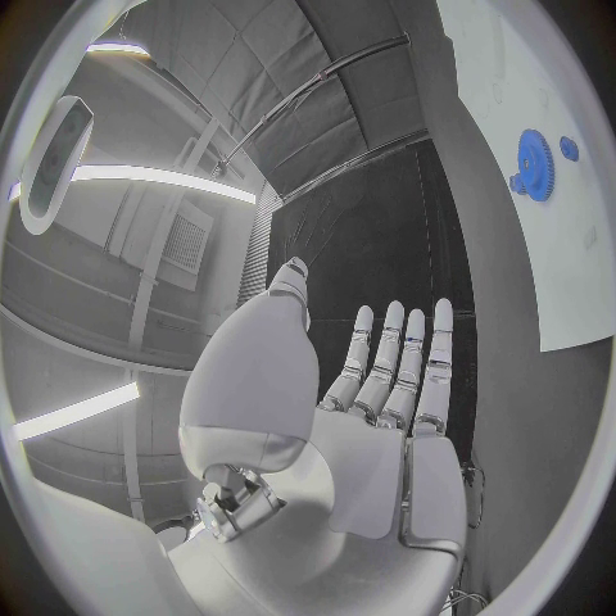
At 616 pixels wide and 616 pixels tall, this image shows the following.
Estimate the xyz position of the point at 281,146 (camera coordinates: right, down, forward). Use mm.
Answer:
(-217, -946, 1062)

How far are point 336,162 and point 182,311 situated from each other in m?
2.01

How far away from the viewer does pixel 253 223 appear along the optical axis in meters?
1.85

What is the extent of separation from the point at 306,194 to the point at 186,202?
66.29 inches

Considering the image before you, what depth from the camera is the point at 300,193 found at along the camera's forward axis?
132.1cm

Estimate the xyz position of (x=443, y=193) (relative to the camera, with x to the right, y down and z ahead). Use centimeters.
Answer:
(62.4, -44.1, 62.3)

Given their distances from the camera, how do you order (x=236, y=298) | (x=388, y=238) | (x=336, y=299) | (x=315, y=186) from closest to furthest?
(x=388, y=238) < (x=336, y=299) < (x=315, y=186) < (x=236, y=298)

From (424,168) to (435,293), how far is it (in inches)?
20.50

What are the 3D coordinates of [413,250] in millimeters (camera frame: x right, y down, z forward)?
(492, -226, 746)

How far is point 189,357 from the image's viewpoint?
1673 mm

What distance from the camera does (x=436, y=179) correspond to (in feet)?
2.10

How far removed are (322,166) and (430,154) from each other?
74.3cm

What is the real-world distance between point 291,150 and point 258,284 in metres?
0.94

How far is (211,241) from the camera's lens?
194.9cm

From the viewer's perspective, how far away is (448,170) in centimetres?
39.0

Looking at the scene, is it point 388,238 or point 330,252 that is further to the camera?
point 330,252

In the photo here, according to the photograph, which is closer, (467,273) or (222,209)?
(467,273)

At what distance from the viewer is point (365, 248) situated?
912 millimetres

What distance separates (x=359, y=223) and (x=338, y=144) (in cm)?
50.0

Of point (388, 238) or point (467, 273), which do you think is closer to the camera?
point (467, 273)

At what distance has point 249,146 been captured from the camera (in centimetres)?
108.8

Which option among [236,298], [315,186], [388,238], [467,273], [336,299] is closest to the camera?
[467,273]

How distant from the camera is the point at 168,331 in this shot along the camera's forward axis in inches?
62.45
